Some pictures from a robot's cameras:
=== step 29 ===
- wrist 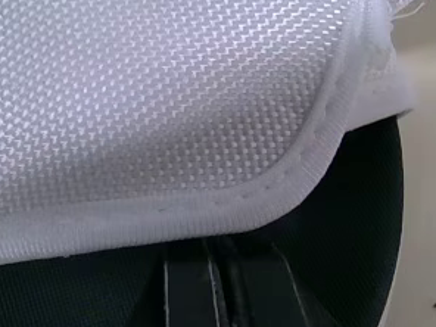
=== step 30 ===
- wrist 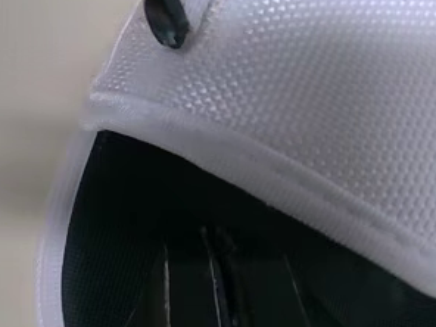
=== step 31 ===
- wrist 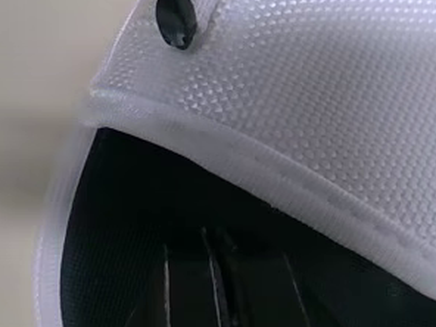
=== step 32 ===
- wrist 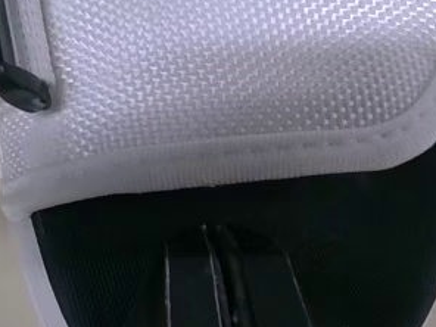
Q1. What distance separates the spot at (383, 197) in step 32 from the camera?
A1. 10.6 centimetres.

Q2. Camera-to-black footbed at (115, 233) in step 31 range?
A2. 9.8 centimetres.

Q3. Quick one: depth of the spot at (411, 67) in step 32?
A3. 9.5 centimetres.

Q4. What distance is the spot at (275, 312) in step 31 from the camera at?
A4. 6.8 centimetres.

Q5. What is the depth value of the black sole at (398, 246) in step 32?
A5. 10.5 centimetres.

